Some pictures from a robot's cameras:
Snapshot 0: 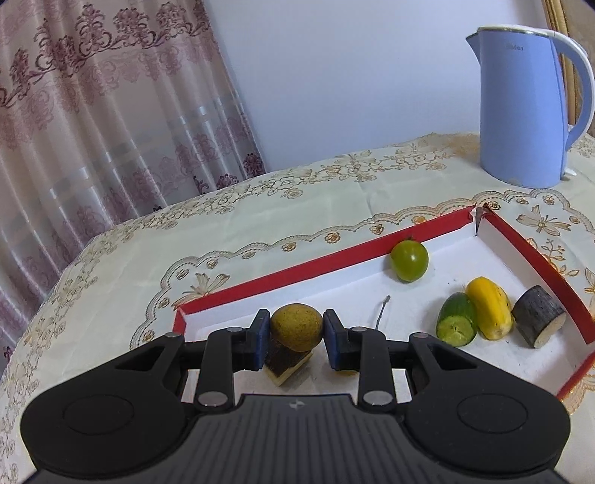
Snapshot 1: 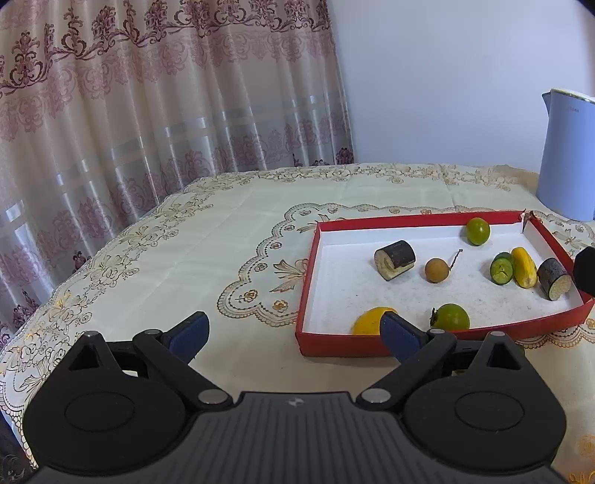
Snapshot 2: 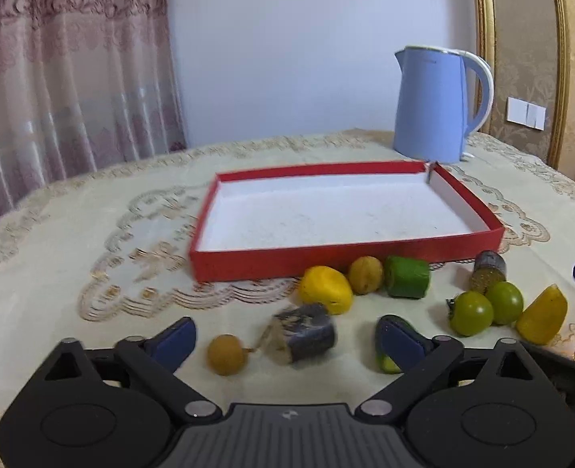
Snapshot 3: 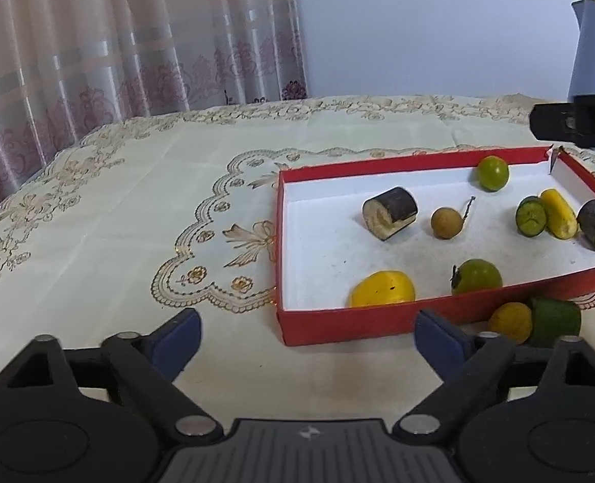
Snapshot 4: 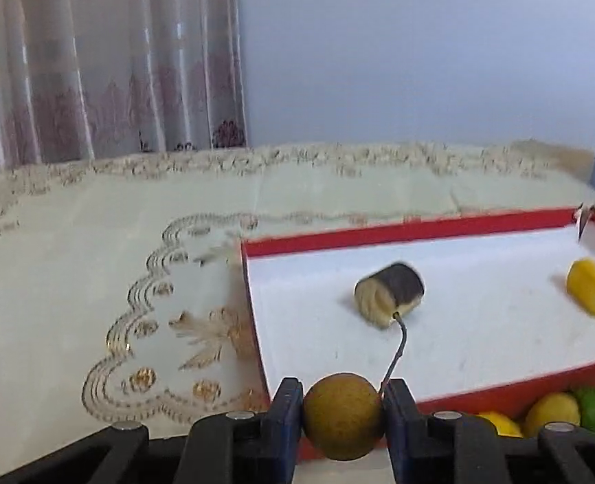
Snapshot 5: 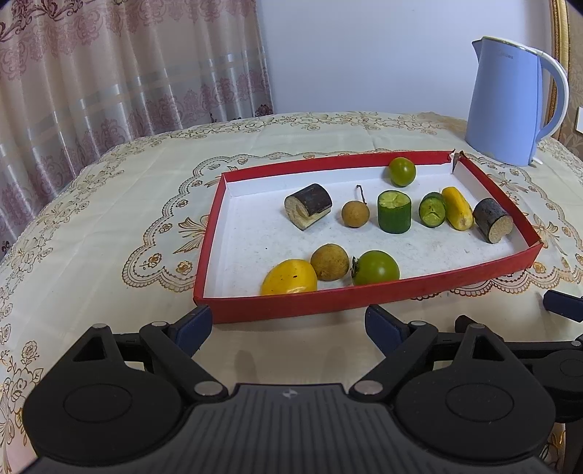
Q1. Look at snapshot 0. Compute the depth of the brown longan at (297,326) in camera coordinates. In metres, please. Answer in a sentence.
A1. The depth is 0.134 m.

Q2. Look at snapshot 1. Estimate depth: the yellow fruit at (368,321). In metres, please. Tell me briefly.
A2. Approximately 0.233 m.

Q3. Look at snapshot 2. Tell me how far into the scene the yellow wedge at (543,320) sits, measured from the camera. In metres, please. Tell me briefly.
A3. 0.160 m or so.

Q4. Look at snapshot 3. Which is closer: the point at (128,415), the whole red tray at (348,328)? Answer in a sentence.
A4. The nearer one is the point at (128,415).

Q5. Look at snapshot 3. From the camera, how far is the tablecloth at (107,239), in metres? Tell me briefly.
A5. 0.373 m, roughly.

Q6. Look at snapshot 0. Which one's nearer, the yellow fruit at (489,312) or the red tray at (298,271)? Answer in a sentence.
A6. The yellow fruit is in front.

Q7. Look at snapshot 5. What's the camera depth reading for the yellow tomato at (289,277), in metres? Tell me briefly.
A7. Roughly 0.197 m from the viewpoint.

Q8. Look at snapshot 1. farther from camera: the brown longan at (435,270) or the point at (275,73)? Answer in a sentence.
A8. The point at (275,73), it's more distant.

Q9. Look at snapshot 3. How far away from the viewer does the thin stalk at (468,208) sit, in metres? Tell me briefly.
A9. 0.322 m or so.

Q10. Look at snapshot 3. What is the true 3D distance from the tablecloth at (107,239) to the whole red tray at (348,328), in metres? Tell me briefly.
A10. 0.278 m or so.

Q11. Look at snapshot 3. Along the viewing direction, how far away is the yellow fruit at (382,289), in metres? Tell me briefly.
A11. Around 0.241 m.

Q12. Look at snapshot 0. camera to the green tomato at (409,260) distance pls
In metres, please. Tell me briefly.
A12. About 0.226 m from the camera.

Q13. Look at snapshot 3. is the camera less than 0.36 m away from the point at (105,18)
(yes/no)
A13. No

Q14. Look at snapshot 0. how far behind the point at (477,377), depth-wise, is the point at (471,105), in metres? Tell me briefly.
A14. 0.818 m.

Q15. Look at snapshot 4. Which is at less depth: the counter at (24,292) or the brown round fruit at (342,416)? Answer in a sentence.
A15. The brown round fruit is closer to the camera.

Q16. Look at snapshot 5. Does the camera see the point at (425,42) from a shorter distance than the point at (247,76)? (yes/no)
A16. Yes

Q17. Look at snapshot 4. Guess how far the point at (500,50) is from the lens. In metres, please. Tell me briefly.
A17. Somewhere near 1.138 m.

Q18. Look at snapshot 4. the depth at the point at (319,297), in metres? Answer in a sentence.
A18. I'd estimate 0.377 m.

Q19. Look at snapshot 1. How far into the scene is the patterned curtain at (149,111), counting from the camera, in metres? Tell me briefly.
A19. 0.759 m from the camera.

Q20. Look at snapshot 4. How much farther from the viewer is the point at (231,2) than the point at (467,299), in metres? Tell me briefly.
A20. 0.949 m farther.

